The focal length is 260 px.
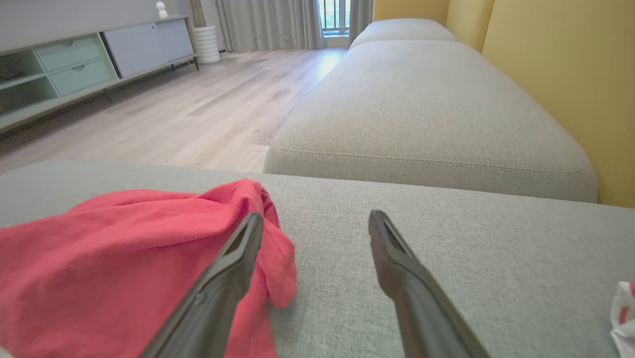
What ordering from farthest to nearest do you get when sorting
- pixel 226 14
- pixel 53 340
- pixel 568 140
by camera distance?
1. pixel 226 14
2. pixel 568 140
3. pixel 53 340

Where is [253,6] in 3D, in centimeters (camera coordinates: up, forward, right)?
(211.2, 332.1, -78.3)

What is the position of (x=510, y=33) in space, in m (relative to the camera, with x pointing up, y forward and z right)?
(0.489, 0.905, 0.648)

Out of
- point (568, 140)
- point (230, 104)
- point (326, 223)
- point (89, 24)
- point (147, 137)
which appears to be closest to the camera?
point (326, 223)

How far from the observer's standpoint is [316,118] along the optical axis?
20.56 inches

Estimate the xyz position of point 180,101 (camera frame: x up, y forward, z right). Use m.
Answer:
(0.561, 1.912, -0.994)

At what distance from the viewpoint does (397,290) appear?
0.076 m

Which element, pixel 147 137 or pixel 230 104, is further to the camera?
pixel 230 104

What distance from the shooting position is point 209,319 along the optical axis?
2.40 inches

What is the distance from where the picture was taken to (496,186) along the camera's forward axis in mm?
389

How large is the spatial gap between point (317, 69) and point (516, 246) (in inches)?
99.23

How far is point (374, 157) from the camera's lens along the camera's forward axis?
43.6 centimetres

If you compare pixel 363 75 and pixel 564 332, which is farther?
pixel 363 75

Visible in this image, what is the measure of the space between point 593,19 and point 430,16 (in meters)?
1.984

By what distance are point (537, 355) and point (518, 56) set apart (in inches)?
37.04

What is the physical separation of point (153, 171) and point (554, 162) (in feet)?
1.921

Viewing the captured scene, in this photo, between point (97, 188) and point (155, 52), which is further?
point (155, 52)

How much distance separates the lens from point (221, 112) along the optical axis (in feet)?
5.461

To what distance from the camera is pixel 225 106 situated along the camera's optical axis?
175.0cm

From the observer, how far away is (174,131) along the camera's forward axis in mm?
1457

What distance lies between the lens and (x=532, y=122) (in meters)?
0.462

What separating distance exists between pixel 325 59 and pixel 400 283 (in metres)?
3.050

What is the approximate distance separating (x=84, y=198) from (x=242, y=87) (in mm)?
1981
